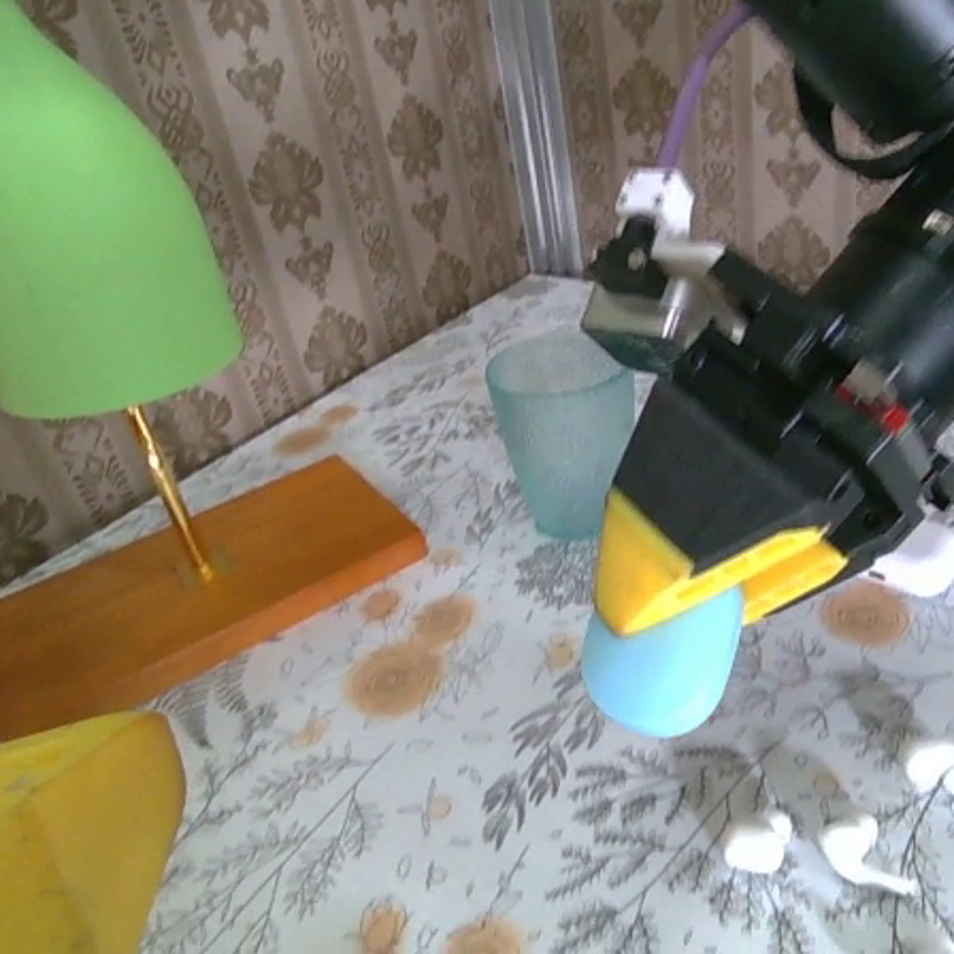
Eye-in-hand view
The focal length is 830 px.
- What's the camera depth reading for the wireless bluetooth earbuds, in centimeters? Just the number.
= 27.9
- need width of the wireless bluetooth earbuds
[centimeters] Just the number.
= 1.9
- Of the teal cup and the light blue charging case, which sits deeper in the scene?
= teal cup
